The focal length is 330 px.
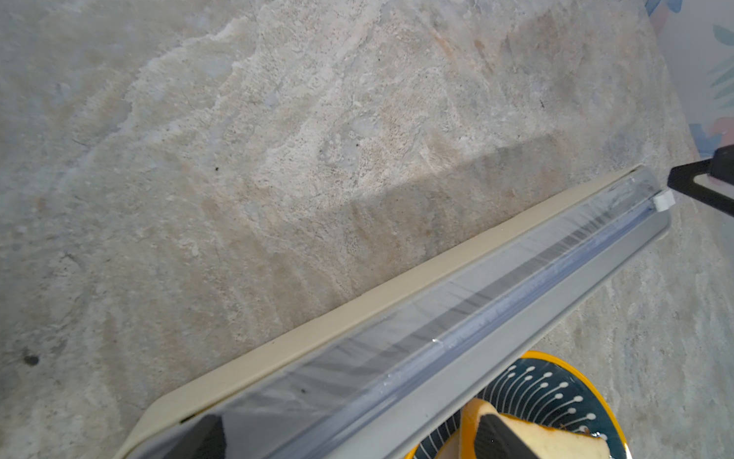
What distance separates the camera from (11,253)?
12.4 cm

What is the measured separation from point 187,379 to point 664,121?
1.881 feet

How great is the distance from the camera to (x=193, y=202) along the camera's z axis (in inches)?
6.28

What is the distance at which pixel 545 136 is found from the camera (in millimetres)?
310

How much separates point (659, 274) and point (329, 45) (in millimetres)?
392

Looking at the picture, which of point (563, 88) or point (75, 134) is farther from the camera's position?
point (563, 88)

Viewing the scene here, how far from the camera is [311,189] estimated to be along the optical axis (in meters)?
0.191

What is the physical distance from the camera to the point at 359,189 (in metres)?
0.206

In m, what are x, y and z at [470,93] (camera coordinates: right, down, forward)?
(0.082, -0.102, 0.273)

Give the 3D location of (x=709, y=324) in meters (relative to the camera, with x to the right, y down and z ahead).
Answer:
(0.390, 0.101, 0.392)

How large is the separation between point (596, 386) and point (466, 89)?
9.84 inches

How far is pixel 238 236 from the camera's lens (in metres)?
0.166

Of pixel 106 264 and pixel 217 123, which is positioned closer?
pixel 106 264

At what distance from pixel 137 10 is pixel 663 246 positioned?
50.2 cm

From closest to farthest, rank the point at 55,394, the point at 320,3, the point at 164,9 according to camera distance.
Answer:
1. the point at 55,394
2. the point at 164,9
3. the point at 320,3

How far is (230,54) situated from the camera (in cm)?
18.4

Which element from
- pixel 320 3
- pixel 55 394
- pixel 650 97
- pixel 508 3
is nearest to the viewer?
pixel 55 394

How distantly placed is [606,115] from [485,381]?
35.2 cm

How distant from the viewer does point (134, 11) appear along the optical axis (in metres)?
0.165

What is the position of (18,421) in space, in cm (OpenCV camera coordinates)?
(-13.0, 6.7, 11.5)

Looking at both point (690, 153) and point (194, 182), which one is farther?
point (690, 153)

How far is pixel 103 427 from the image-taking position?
127 millimetres
